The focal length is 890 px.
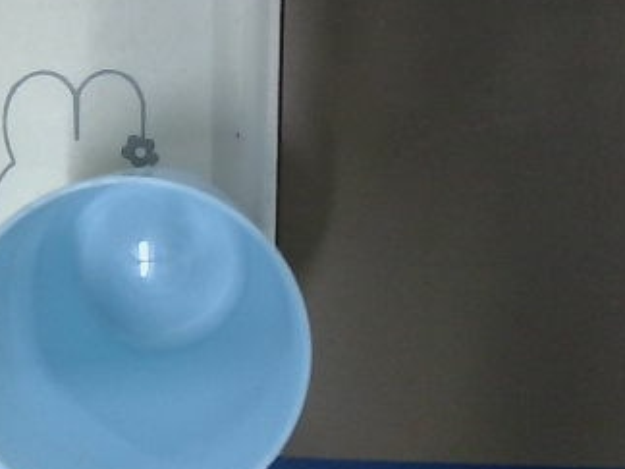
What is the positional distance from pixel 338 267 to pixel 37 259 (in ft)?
0.307

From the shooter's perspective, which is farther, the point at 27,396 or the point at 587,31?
the point at 587,31

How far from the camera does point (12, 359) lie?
0.212 metres

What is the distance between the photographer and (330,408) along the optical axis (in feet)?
0.945

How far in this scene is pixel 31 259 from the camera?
0.224 metres

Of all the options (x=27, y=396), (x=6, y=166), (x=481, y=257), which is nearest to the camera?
(x=27, y=396)

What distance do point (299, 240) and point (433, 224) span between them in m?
0.041

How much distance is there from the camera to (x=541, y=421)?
29.5 cm

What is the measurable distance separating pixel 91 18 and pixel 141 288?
3.22 inches

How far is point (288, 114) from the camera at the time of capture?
266 mm

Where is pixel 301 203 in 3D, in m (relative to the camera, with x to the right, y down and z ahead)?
(-0.003, -0.009, 0.273)

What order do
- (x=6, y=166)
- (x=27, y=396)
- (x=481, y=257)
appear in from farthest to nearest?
1. (x=481, y=257)
2. (x=6, y=166)
3. (x=27, y=396)

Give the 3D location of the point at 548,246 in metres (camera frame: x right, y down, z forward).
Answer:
(0.072, 0.003, 0.283)

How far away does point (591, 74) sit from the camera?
272mm

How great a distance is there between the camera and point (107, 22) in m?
0.253

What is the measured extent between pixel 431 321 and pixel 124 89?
11.8 cm

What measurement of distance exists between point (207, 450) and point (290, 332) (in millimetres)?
36

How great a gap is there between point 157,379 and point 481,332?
10.3cm

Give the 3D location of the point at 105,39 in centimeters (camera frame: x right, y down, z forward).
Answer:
(-6.0, -5.7, 25.4)

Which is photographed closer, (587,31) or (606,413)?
(587,31)

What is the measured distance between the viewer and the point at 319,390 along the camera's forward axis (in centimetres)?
28.6

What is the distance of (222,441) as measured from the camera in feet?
0.695

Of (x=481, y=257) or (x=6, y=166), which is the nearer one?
(x=6, y=166)
